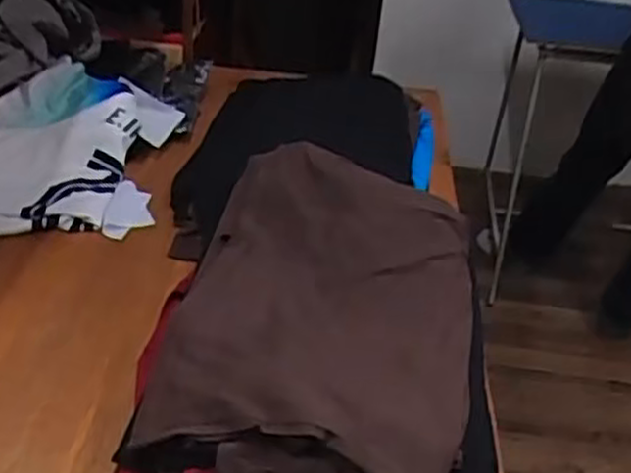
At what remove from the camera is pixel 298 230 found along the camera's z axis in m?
1.035

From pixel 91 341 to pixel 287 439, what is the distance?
0.390m

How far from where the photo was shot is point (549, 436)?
6.622 feet

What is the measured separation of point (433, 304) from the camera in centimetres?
99.4

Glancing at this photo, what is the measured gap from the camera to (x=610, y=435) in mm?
2072

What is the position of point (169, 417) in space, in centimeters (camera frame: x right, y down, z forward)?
(-14.8, 18.3, 78.6)

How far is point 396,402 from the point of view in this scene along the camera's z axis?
829mm

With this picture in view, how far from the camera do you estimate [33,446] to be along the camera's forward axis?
2.776ft

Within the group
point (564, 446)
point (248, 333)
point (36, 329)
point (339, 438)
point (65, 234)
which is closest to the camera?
point (339, 438)

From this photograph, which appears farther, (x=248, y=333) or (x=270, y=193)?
(x=270, y=193)

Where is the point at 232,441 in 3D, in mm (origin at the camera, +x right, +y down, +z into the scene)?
(-79, 196, 749)

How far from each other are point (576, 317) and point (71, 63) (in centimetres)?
174.5

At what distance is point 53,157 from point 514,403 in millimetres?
1376

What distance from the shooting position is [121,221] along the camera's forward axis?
1.198 m

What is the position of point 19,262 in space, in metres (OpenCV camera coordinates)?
(-0.416, 0.037, 1.089)

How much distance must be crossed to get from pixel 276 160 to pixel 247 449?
44.3 centimetres

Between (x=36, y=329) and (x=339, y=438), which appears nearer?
(x=339, y=438)

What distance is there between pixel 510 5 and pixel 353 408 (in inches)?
88.44

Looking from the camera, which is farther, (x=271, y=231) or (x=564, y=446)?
(x=564, y=446)

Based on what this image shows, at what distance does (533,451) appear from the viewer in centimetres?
196.0

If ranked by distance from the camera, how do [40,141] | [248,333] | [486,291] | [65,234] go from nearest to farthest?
[248,333]
[65,234]
[40,141]
[486,291]

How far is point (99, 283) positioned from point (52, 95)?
0.409 meters

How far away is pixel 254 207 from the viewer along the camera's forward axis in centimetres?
103.4
